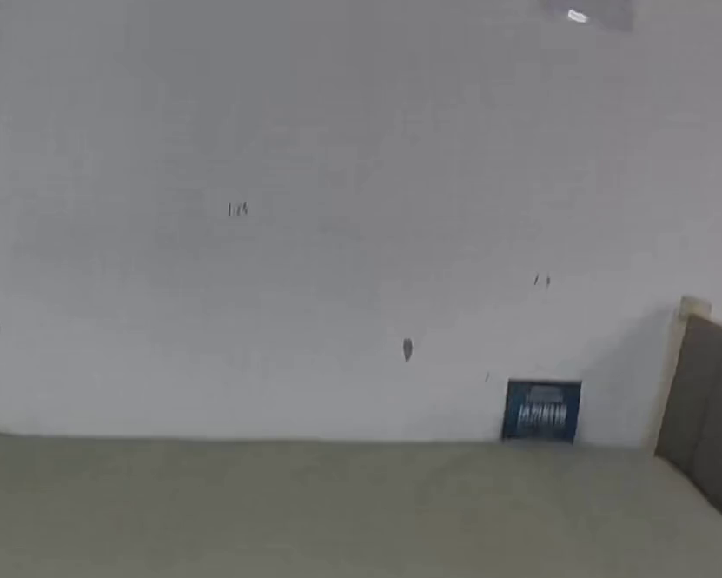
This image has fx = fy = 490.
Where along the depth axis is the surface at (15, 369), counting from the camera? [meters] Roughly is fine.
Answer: 1.00
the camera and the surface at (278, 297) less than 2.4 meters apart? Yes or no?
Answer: Yes.
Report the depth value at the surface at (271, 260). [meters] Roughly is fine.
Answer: 0.97
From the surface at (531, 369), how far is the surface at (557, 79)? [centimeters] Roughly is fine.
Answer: 61
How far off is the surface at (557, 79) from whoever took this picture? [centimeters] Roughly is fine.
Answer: 92
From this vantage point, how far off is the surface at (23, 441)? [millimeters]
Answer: 958
